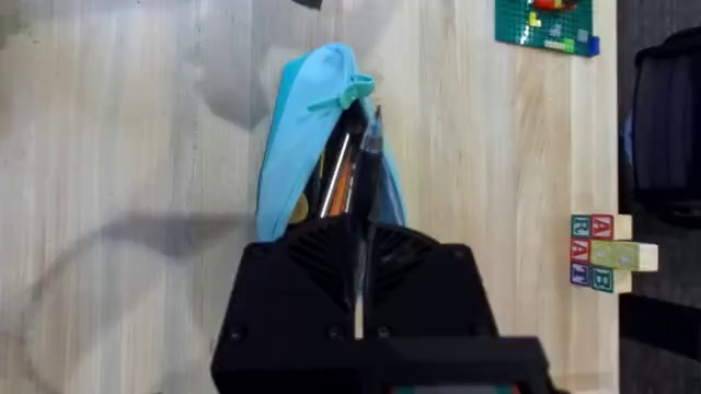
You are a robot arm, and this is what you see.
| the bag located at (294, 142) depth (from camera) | 32 centimeters |
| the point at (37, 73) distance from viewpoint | 32 centimeters |
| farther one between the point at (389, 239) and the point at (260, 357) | the point at (389, 239) |
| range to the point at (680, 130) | 113 centimeters |
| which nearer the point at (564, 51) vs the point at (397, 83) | the point at (397, 83) |
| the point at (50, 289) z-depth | 32 centimeters |
